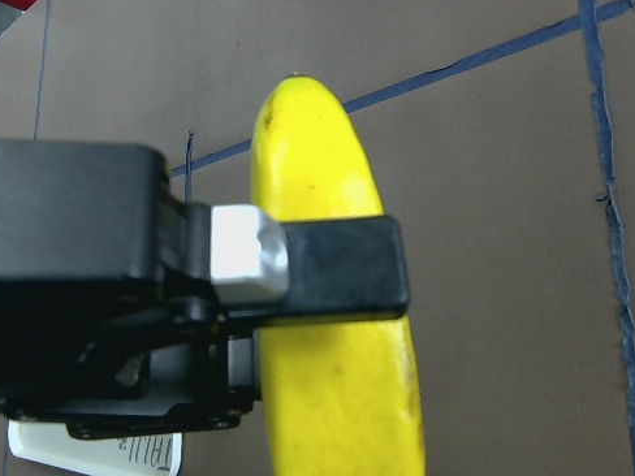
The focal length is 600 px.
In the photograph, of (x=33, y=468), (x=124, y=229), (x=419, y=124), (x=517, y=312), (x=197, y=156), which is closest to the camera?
(x=124, y=229)

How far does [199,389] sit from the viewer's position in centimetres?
16.8

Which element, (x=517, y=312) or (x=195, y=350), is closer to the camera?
(x=195, y=350)

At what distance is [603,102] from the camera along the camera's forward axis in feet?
1.155

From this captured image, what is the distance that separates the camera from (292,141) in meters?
0.153

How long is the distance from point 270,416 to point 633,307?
0.864 feet

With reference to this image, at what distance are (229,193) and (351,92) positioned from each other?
0.160 metres

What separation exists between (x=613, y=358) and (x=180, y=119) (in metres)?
0.482

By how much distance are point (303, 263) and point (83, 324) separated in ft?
0.141

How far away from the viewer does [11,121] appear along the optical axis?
0.991m

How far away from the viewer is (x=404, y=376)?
13.0 centimetres

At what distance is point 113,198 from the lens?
96mm

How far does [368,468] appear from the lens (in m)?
0.126

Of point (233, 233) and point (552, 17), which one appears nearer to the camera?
point (233, 233)

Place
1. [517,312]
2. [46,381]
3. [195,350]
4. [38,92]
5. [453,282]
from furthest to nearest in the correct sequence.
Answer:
[38,92]
[453,282]
[517,312]
[195,350]
[46,381]

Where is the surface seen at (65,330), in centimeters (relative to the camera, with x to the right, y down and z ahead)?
(-4.7, 1.7, 11.2)

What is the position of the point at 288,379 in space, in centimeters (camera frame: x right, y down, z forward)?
(-0.6, 3.1, 13.1)

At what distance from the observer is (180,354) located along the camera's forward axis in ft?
0.554

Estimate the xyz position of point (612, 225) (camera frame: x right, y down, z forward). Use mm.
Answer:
(163, -7, 340)

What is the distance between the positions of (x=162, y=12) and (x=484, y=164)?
0.480m

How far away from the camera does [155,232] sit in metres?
0.098

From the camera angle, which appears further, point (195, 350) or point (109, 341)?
point (195, 350)

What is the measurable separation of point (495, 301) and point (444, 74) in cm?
16.3
